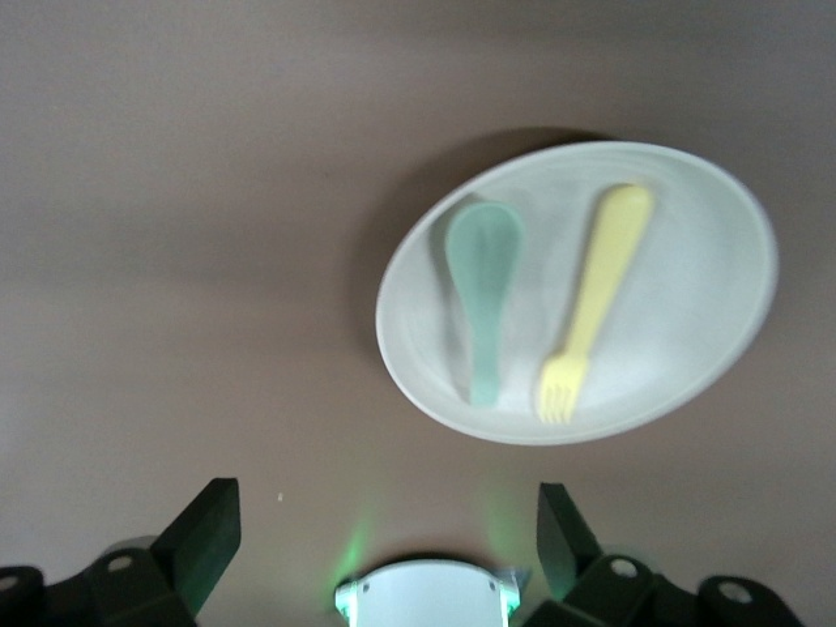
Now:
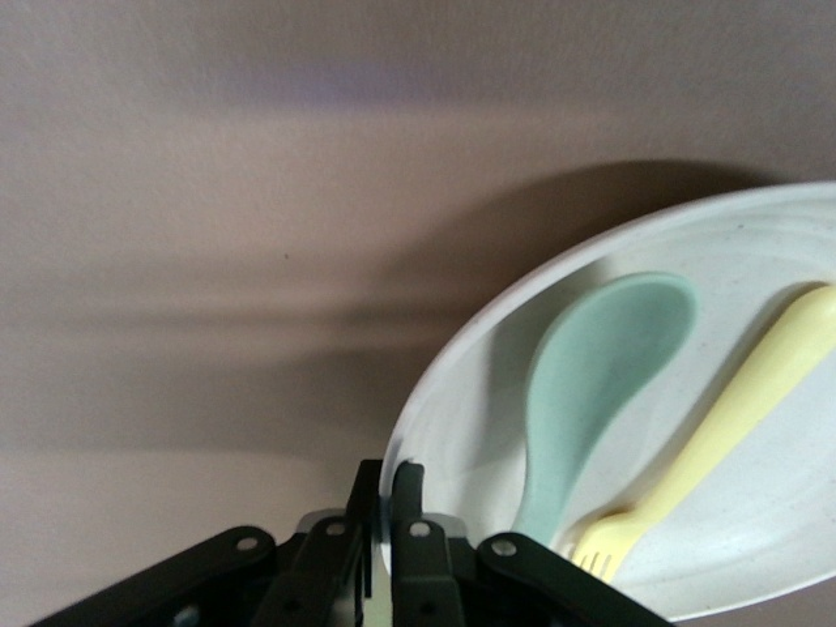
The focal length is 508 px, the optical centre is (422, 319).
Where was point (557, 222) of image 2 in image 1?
[475, 162]
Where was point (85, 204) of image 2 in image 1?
[218, 138]
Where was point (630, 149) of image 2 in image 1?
[513, 122]
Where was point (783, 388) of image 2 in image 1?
[611, 271]
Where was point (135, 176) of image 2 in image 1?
[247, 124]
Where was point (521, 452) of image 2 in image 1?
[458, 308]
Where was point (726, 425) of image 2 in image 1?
[582, 295]
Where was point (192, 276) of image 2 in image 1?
[270, 182]
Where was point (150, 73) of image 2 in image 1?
[263, 71]
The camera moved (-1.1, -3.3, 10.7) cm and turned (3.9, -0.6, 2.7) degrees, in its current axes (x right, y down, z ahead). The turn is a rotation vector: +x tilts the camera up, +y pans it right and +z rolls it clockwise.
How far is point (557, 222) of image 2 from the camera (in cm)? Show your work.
Same point in image 1: (475, 162)
Lens distortion: small
Corrected for the turn = (475, 162) rotated by (-3.9, 0.6, -2.7) degrees = (473, 197)
Shift in x = 473 - 557 = -84 px
Pixels from centre = 473 - 422 = 51 px
Depth = (focal length * move right - pixels from centre * move ahead) / shift = (508 * (-1.1) - 51 * 10.7) / (-84) = (-558.8 - 545.7) / (-84) = -1104.5 / (-84) = 13.1 cm
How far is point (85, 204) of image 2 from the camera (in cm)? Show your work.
Same point in image 1: (218, 138)
Lens distortion: small
Corrected for the turn = (218, 138) rotated by (-3.9, 0.6, -2.7) degrees = (221, 186)
Shift in x = 221 - 85 = 136 px
Pixels from centre = 221 - 422 = -201 px
Depth = (focal length * move right - pixels from centre * move ahead) / shift = (508 * (-1.1) - (-201) * 10.7) / 136 = (-558.8 - (-2150.7)) / 136 = 1591.9 / 136 = 11.7 cm
